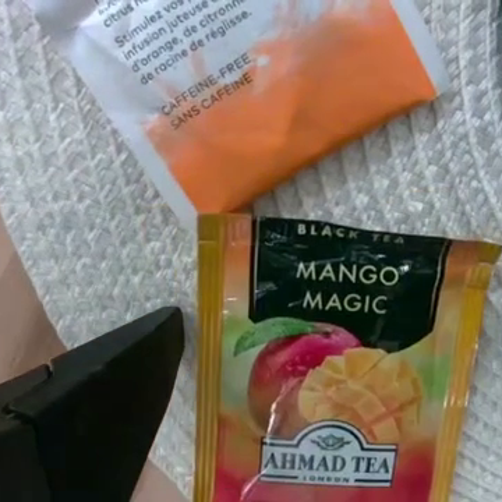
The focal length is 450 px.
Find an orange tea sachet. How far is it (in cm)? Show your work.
Location: (343, 307)
Edges: (200, 358), (474, 362)
Apparent span = √((474 − 200)² + (362 − 358)²) = 274 px
Actual span ≈ 6.2 cm
Depth = focal length × actual span ÷ apparent span = 450 × 6.2 ÷ 274 = 10.2 cm
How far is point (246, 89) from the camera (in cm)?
8.8
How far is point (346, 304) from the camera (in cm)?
9.7
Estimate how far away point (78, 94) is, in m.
0.089
